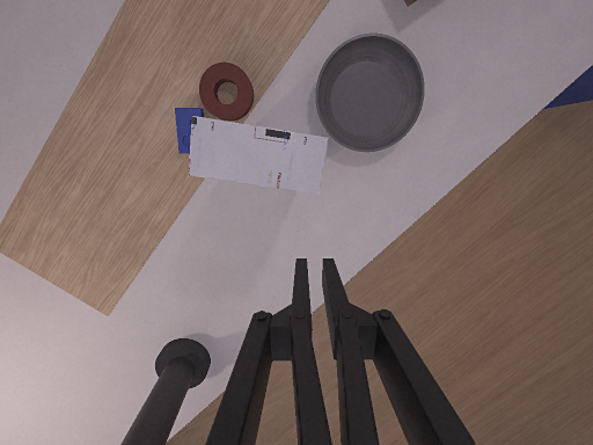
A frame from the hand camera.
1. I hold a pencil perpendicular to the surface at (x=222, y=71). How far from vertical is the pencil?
0°
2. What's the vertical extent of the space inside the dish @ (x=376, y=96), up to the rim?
1.0 inches
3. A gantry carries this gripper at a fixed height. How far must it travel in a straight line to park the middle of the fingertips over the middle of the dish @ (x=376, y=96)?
6.7 inches
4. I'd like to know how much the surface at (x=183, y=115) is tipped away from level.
1°
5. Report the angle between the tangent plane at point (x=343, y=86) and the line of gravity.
90°
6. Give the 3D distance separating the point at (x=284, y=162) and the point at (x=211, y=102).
9.1 inches
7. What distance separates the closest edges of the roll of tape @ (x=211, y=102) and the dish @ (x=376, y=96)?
3.3 inches
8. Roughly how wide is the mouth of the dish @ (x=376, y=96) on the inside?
5.5 inches
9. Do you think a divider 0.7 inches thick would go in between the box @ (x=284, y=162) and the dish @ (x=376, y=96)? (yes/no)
Yes
